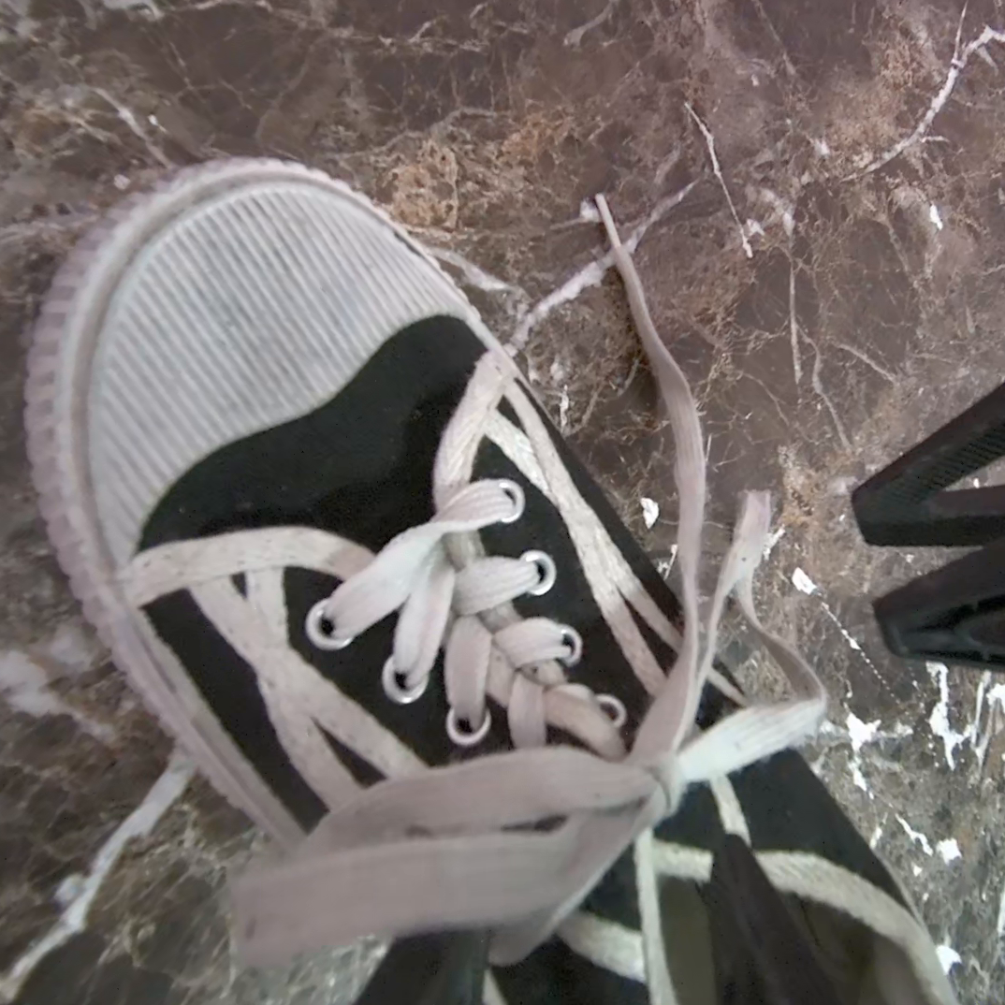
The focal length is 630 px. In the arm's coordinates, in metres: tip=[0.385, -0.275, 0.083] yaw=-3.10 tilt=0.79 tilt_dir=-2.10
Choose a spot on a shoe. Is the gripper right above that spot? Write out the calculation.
Shoe: pixel (386, 614)
Where the gripper would land: (589, 874)
Gap right in the picture ≈ -0.024 m
Gap up in the picture ≈ 0.037 m
Picture right, in the arm's axes = (cos(yaw), sin(yaw)) = (cos(-3.10), sin(-3.10)) = (-0.999, -0.042)
Picture up, in the arm's axes = (-sin(yaw), cos(yaw)) = (0.042, -0.999)
Move = gap right · picture right + gap up · picture up = -0.024 · (-0.999, -0.042) + 0.037 · (0.042, -0.999) = (0.026, -0.036) m
New position = tip + move = (0.385, -0.275) + (0.026, -0.036) = (0.411, -0.311) m
Length of the move = √(0.026² + (-0.036)²) = 0.044 m
Lined up (within 0.02 m)? 0.044 ≥ 0.02, so no
